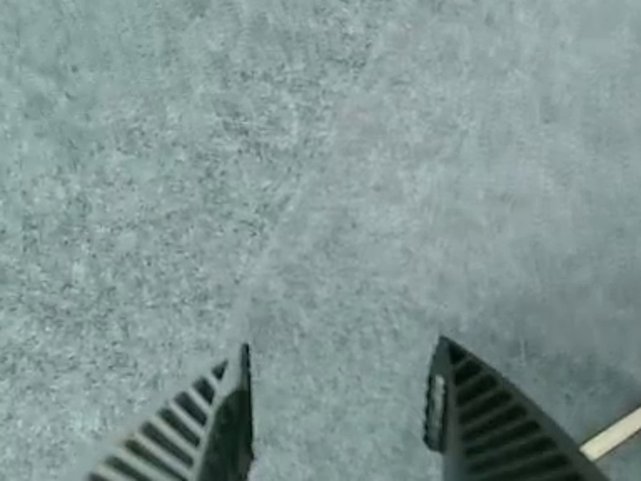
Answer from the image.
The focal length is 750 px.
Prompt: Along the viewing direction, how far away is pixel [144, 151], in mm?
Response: That's 293 mm.

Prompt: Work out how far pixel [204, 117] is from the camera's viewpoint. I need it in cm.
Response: I'd estimate 29.5 cm.

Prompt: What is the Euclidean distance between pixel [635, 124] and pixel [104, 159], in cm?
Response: My estimate is 20.2 cm.

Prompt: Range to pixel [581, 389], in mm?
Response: It's about 260 mm away.

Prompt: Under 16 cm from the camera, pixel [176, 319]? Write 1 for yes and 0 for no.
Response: 0

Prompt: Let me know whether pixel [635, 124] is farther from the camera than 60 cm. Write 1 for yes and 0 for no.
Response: 0

